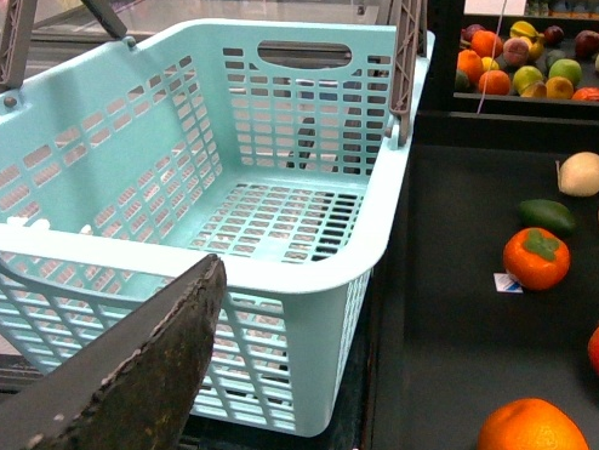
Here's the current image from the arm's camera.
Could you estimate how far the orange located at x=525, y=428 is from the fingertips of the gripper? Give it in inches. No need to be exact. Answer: 15 in.
